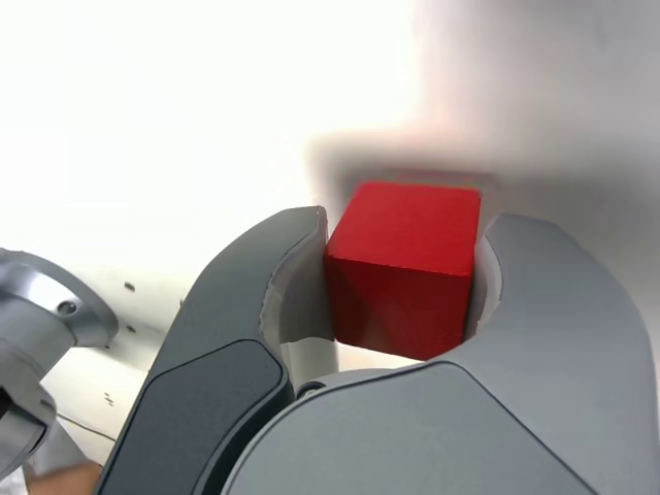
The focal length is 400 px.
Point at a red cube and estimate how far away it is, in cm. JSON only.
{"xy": [407, 264], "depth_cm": 10.0}
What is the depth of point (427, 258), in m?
0.100
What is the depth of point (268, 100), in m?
0.149
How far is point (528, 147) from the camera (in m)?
0.130
